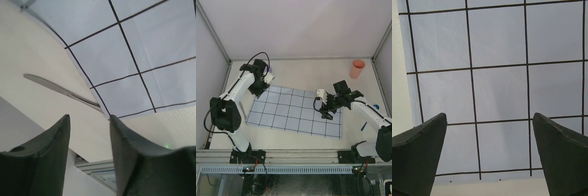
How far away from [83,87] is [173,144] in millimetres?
243

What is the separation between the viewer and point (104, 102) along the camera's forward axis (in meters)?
0.31

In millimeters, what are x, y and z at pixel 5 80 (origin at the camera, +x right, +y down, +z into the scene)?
(-191, -37, 319)

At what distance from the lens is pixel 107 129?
36.9 cm

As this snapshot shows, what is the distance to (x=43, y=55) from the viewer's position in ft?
0.85

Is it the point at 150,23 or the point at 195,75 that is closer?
the point at 150,23

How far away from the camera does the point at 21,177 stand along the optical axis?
0.05 metres

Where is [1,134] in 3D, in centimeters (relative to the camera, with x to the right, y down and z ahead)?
(-24.9, 9.3, 39.7)

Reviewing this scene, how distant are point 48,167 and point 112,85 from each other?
0.22 m

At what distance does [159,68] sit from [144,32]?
0.196ft

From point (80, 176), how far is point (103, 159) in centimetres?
15.2

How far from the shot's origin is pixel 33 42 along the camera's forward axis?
0.810 feet

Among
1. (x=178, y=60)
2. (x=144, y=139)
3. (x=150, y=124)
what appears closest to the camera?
(x=144, y=139)

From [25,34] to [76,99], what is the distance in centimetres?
14.5

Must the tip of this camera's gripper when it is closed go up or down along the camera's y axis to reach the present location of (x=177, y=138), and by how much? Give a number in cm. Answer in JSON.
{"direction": "down", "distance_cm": 6.8}

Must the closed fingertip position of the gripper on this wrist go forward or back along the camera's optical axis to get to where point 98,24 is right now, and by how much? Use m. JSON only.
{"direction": "forward", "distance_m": 0.062}

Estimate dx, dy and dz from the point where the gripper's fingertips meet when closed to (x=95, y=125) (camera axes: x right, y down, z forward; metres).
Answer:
(0.003, 0.044, 0.218)

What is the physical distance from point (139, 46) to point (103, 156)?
0.35m

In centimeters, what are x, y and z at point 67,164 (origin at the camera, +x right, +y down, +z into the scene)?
(-10.4, 22.4, 53.5)

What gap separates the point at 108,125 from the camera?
358 millimetres

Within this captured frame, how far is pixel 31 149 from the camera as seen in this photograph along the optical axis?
0.07m

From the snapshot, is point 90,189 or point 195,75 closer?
point 195,75

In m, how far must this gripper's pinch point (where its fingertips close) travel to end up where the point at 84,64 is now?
0.13

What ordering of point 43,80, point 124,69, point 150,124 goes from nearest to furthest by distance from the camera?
point 124,69 → point 43,80 → point 150,124

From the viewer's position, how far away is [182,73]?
9.33 inches

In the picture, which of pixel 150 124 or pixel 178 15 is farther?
pixel 150 124

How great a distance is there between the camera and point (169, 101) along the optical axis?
0.28m
